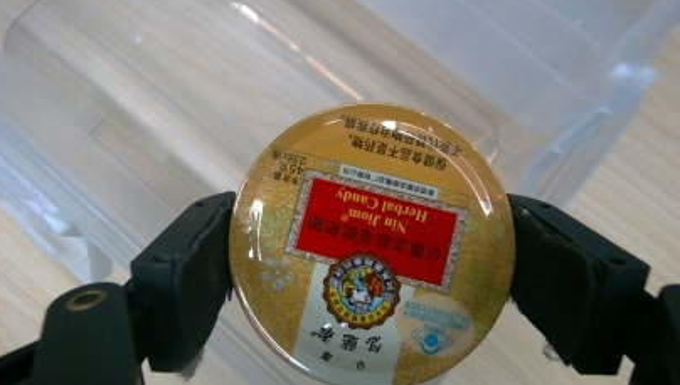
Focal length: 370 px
**Guess how far the spot at column 598, row 120 is from the lens. In m, please.**
0.24

**depth of the round gold candy tin seen at column 371, row 244
In m, please.**
0.08

**What's the camera depth reading for the spot at column 377, row 74? In m, please.**
0.24

**What is the depth value of the spot at column 152, row 295? In m, please.**
0.06

